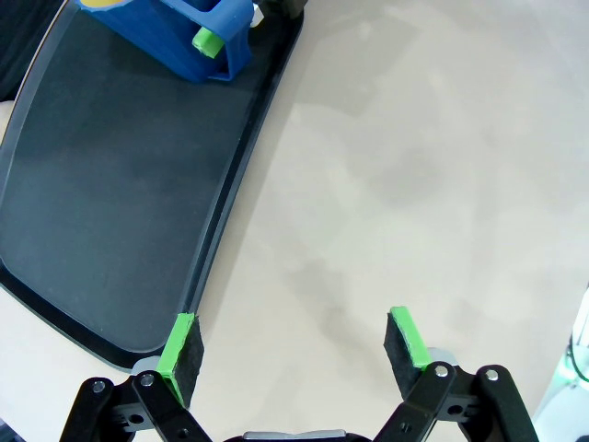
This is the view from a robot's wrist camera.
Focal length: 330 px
Find the real distance, not the image one, between point [356, 375] and point [84, 288]. Roughly is fine.
Answer:
226 millimeters.
How far is point [88, 75] from me, looking through this camera? Roughly is fine.
Answer:
238 millimeters.
the depth at point [356, 375]? Roughly is fine.
Answer:
222 millimeters.
